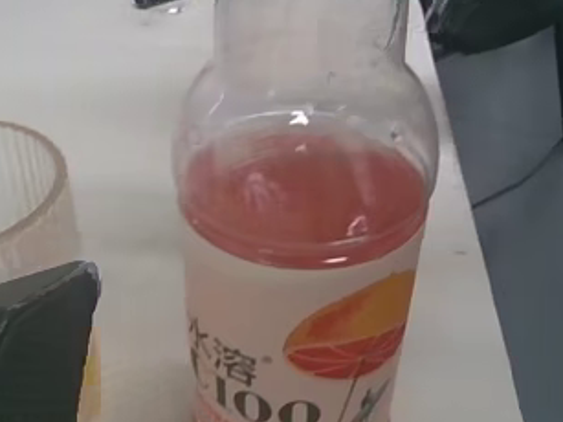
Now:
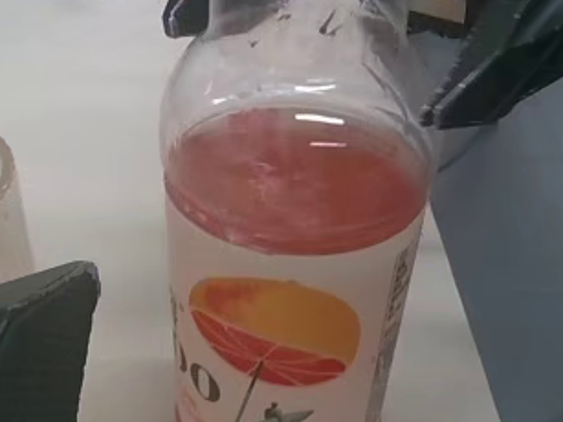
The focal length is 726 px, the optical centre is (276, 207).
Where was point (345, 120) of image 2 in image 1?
[346, 140]
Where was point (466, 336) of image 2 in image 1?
[492, 355]
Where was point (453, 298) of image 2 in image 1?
[483, 316]
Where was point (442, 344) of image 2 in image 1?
[467, 360]
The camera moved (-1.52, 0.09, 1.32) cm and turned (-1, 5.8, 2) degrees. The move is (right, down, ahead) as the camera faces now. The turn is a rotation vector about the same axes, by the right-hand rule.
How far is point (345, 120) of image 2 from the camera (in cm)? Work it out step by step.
In image 1: (346, 140)
Lens distortion: small
Corrected for the turn = (346, 140) rotated by (1, -5.8, -2) degrees = (270, 126)
Disparity in x = 270 - 345 = -75 px
Pixels from centre = 270 - 276 = -6 px
Depth = (focal length * move right - pixels from centre * move ahead) / disparity = (726 * (-1.52) - (-6) * 1.32) / (-75) = (-1103.52 - (-7.92)) / (-75) = -1095.6 / (-75) = 14.6 cm
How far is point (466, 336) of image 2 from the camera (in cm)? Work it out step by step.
In image 1: (492, 355)
Lens distortion: small
Corrected for the turn = (492, 355) rotated by (1, -5.8, -2) degrees = (418, 332)
Disparity in x = 418 - 466 = -48 px
Pixels from centre = 418 - 276 = 142 px
Depth = (focal length * move right - pixels from centre * move ahead) / disparity = (726 * (-1.52) - 142 * 1.32) / (-48) = (-1103.52 - 187.44) / (-48) = -1290.96 / (-48) = 26.9 cm
